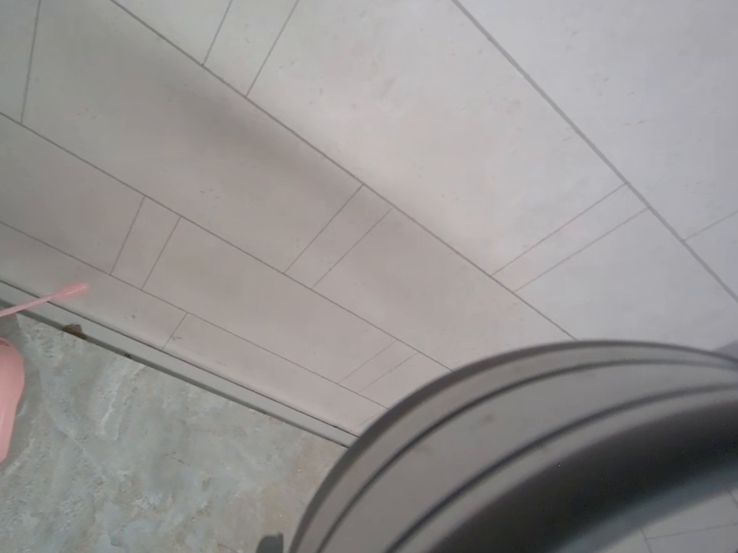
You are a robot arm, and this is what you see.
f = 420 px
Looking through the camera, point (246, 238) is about 42.0 centimeters away.
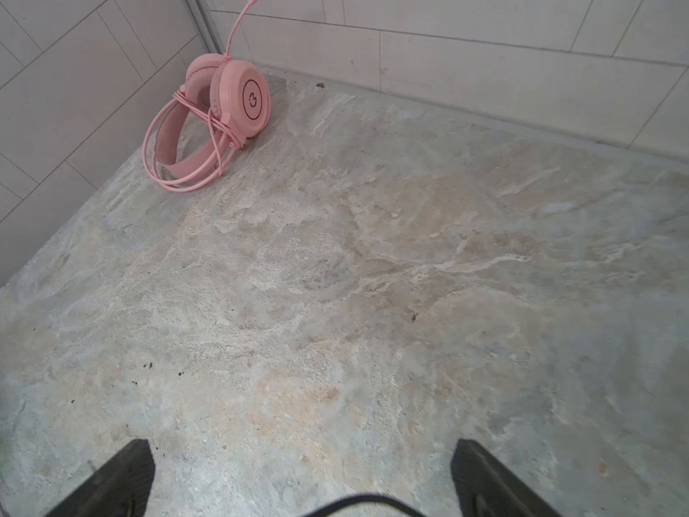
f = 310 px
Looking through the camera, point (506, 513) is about 7.0 centimeters away.
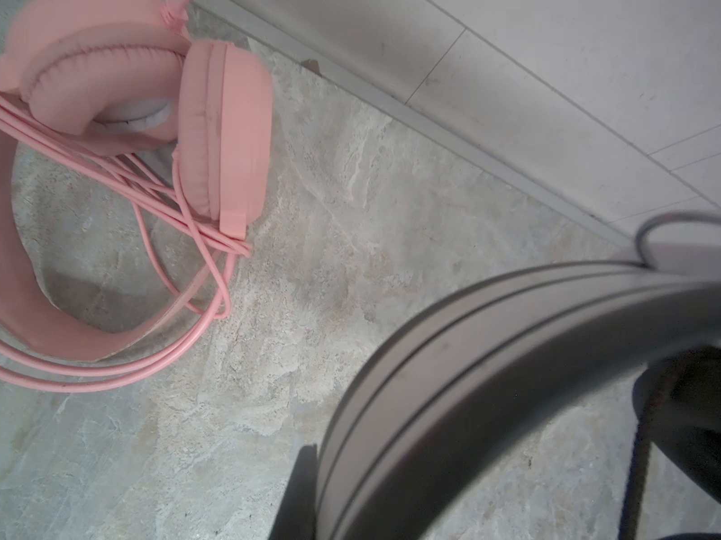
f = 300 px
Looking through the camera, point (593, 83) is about 30.7 centimeters away.
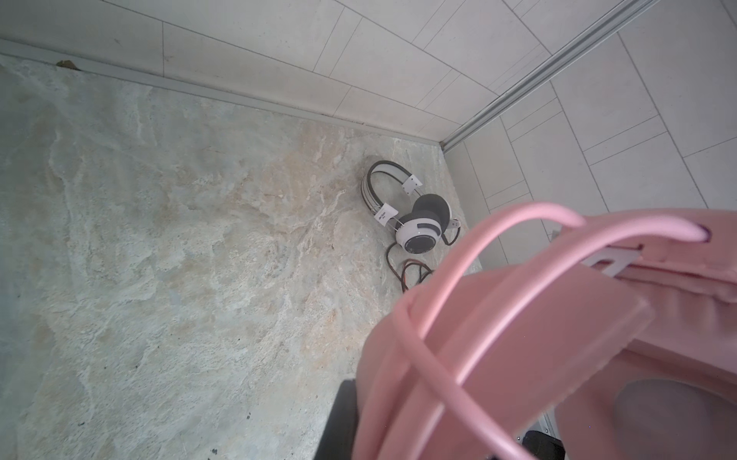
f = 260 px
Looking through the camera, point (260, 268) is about 40.6 centimeters away.
